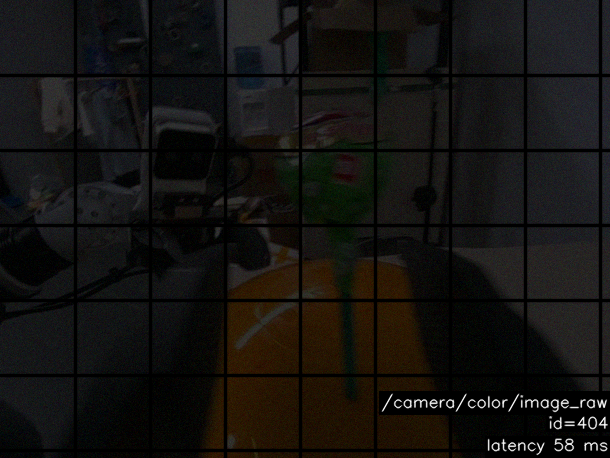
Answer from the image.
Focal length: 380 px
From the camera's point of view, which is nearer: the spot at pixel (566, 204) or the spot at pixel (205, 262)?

The spot at pixel (205, 262)

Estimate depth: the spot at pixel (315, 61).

About 93.6cm

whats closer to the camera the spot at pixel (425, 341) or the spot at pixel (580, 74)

The spot at pixel (425, 341)

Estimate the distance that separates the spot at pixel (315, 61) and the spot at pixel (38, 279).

About 81.6cm

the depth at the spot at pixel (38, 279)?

About 32.0cm

